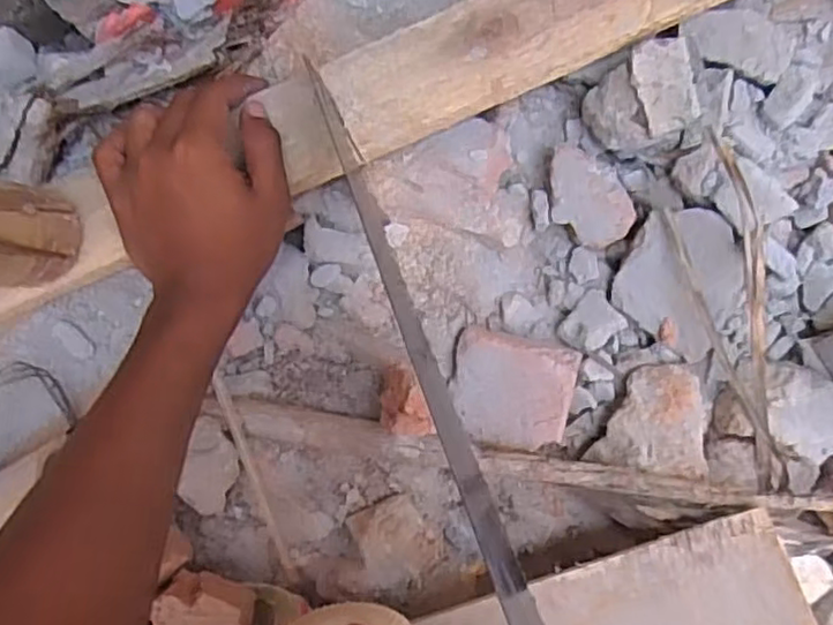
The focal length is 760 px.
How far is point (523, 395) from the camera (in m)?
0.493
